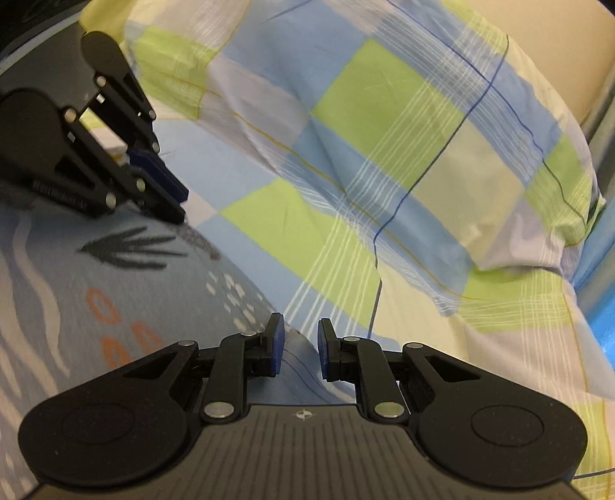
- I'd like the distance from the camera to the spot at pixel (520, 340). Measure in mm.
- Looking through the camera, the spot at pixel (520, 340) is about 265 millimeters away.
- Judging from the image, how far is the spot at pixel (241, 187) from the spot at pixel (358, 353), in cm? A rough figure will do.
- The Euclidean distance from the spot at pixel (241, 187) to the spot at pixel (358, 353) measures 25 centimeters.
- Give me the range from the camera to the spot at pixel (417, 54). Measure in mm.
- The camera is separated from the spot at pixel (417, 54) by 296 millimeters.
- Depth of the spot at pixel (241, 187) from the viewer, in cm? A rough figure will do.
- From the viewpoint of this photo, the spot at pixel (241, 187) is 30 centimeters away.
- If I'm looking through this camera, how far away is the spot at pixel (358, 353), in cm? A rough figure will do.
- Relative to the camera, the spot at pixel (358, 353) sits at a depth of 9 centimeters.
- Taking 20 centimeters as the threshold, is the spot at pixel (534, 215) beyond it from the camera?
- Yes
